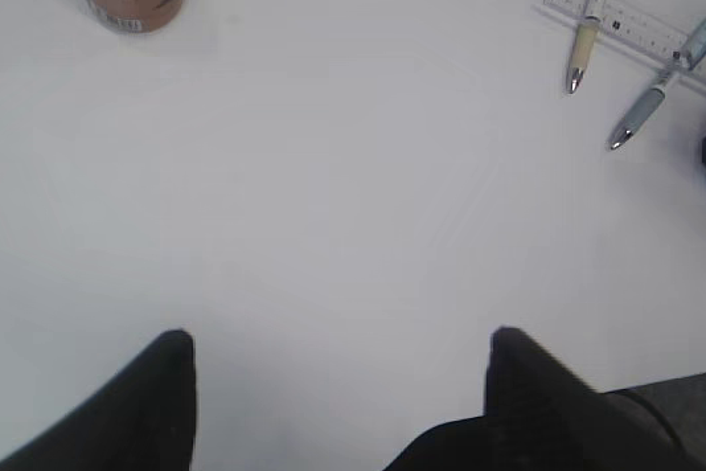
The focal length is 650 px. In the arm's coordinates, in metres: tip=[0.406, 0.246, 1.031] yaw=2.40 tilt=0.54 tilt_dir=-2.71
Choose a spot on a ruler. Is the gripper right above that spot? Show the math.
Ruler: at (639, 31)
Spot straight below the gripper: (232, 314)
Error right in the image ≈ 0.288 m
Error up in the image ≈ 0.202 m
Image right, in the arm's axes = (cos(yaw), sin(yaw)) = (cos(2.40), sin(2.40)) = (-0.737, 0.675)
Image up, in the arm's axes = (-sin(yaw), cos(yaw)) = (-0.675, -0.737)
Move = error right × image right + error up × image up = 0.288 × (-0.737, 0.675) + 0.202 × (-0.675, -0.737) = (-0.349, 0.046) m
Target = tip + move = (0.406, 0.246) + (-0.349, 0.046) = (0.057, 0.292) m
Length of the move = √((-0.349)² + 0.046²) = 0.352 m
Lined up (within 0.02 m)? 0.352 ≥ 0.02, so no
